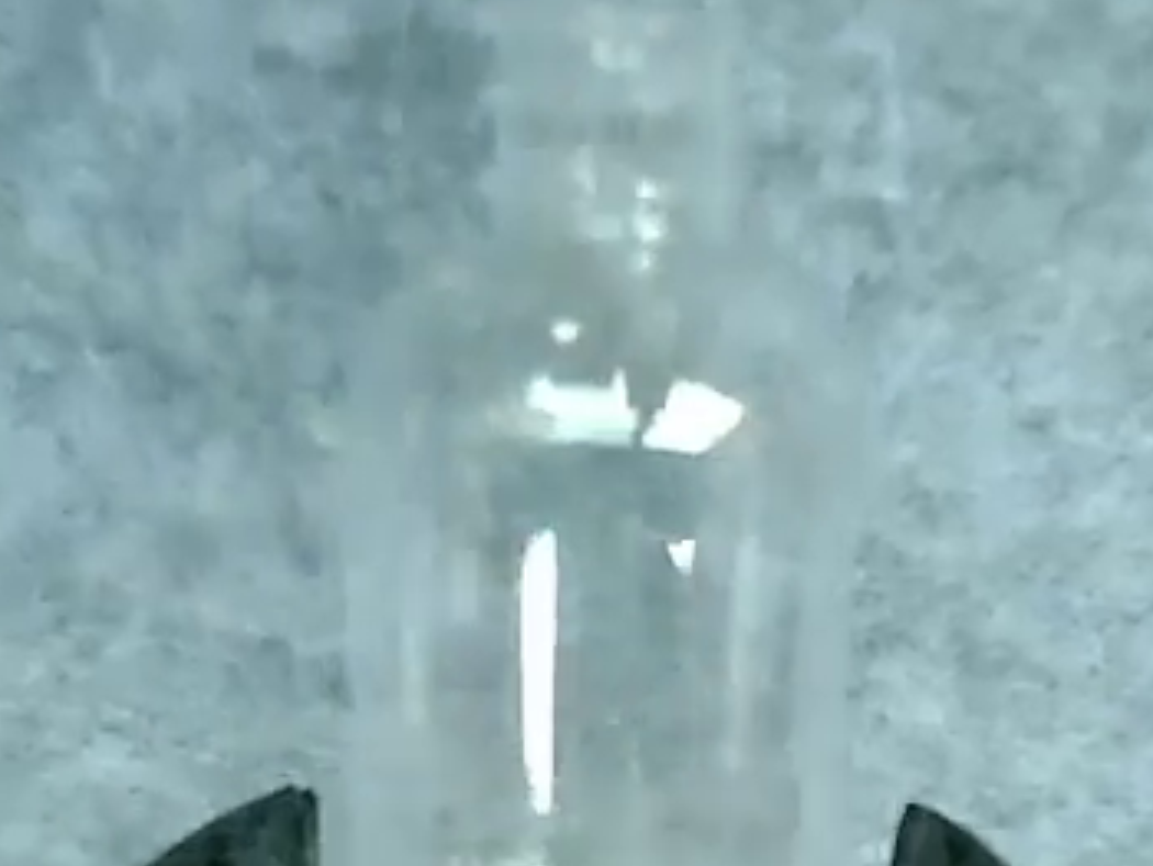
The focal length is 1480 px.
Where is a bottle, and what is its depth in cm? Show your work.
Position in the image: (604, 426)
Edges: (350, 672), (841, 690)
Apparent size = sqrt((841 - 350)^2 + (690 - 672)^2) = 491 px
Real size ≈ 4.9 cm
Distance = focal length * real size / apparent size = 1480 * 4.9 / 491 = 14.8 cm
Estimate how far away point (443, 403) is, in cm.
13.8
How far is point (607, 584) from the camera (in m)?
0.144
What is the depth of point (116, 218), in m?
0.131
